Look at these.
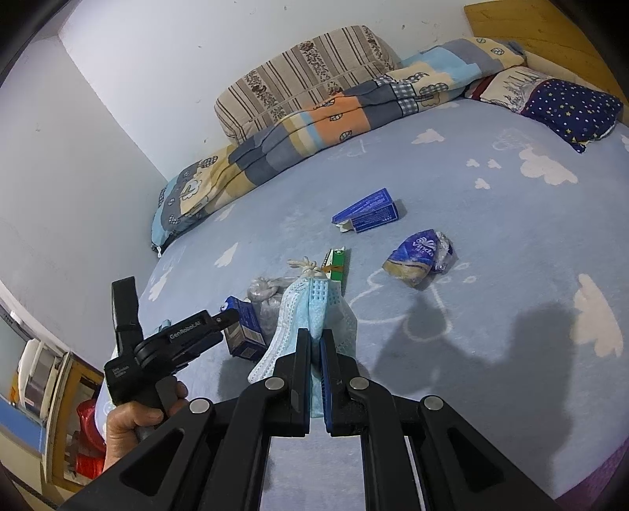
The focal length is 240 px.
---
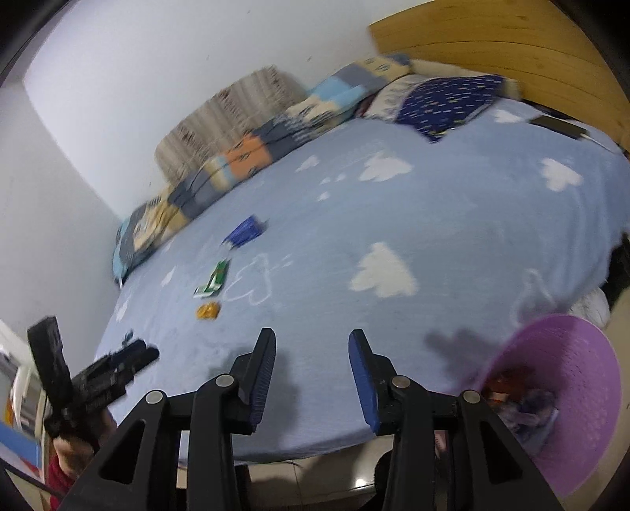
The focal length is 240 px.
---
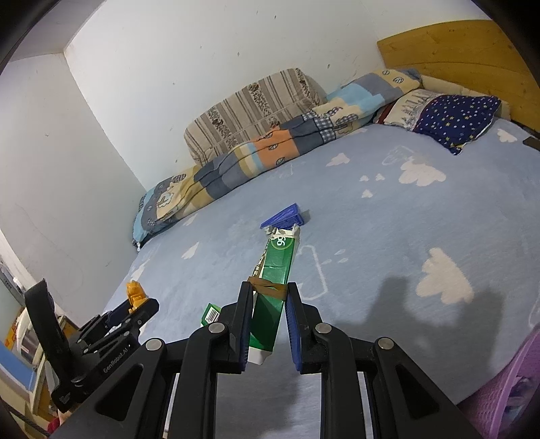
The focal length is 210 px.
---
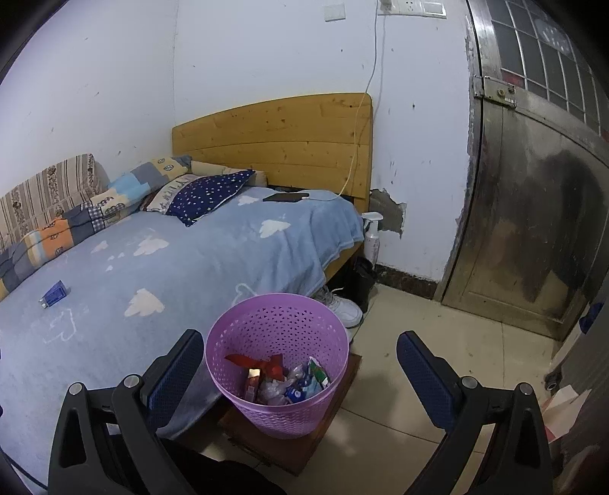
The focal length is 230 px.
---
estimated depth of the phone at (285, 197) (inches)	30.4
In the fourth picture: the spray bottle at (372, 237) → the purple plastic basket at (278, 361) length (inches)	22.7
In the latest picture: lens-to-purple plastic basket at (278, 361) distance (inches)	17.8
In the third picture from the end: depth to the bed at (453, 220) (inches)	11.8
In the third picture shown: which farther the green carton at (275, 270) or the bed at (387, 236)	bed
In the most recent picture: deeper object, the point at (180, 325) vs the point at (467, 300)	point at (467, 300)
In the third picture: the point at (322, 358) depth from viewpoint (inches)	2.5
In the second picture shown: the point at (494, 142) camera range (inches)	13.4
